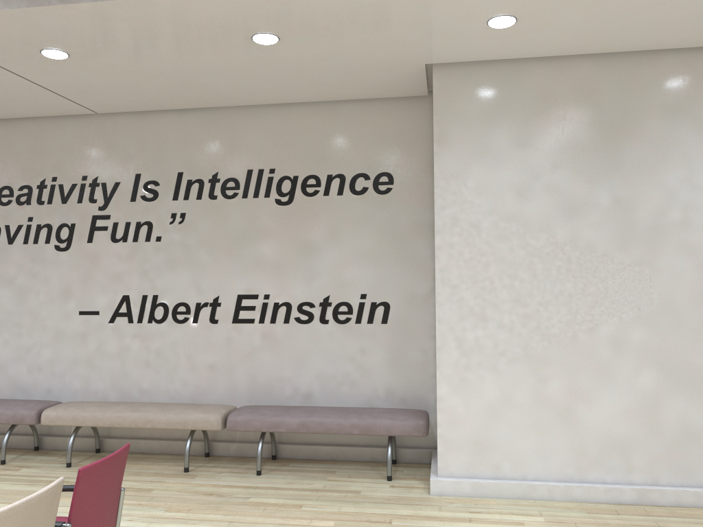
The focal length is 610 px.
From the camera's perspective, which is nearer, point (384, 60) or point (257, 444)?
point (384, 60)

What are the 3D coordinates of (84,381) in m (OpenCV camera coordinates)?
(-2.79, 1.22, 6.36)

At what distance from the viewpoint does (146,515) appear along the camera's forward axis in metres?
4.51

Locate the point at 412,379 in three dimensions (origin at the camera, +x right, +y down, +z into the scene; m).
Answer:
(0.58, 1.11, 5.84)

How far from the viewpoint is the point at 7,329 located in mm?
6514

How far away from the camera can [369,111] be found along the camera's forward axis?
5.98m

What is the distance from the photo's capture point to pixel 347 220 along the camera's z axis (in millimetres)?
5977

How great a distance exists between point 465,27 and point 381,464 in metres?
3.87

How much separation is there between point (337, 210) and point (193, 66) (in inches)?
73.9

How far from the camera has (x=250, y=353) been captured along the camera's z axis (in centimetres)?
609

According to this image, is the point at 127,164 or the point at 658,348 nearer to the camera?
the point at 658,348

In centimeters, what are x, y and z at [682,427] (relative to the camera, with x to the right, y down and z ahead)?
(254, 126, 467)

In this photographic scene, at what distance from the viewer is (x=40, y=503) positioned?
246 centimetres

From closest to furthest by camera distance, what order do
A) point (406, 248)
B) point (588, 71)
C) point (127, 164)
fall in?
1. point (588, 71)
2. point (406, 248)
3. point (127, 164)

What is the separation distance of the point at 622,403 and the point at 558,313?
33.1 inches

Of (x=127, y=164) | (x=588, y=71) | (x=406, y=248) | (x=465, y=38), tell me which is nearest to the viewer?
(x=465, y=38)

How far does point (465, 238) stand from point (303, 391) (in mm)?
2279

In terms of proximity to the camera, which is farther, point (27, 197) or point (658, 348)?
point (27, 197)

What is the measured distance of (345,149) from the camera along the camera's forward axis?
6.00 meters

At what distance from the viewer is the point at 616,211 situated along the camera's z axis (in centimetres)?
479

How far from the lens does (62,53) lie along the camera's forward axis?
4.66 m

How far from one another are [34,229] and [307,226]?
9.77ft

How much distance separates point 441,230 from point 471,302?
2.08ft
